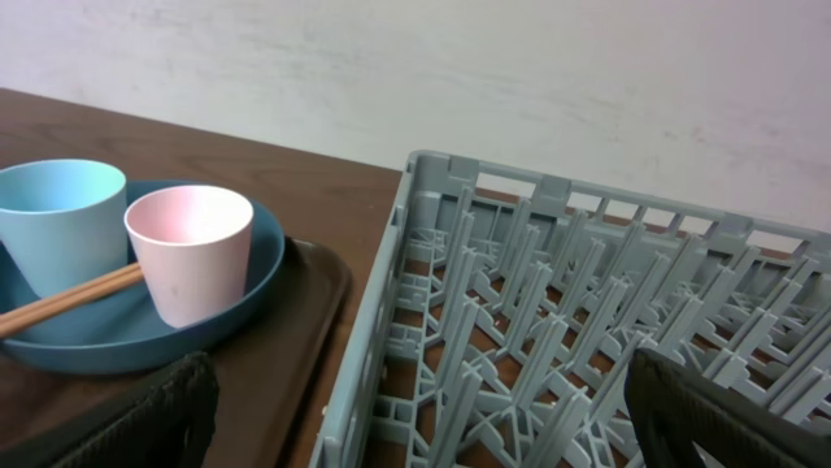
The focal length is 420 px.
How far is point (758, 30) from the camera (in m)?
0.481
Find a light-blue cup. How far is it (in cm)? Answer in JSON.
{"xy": [61, 194], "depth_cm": 29.5}
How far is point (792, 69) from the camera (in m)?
0.497
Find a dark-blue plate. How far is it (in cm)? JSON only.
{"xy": [117, 323], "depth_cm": 28.8}
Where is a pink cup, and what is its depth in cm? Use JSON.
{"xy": [188, 220], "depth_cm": 30.3}
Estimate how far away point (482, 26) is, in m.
0.508
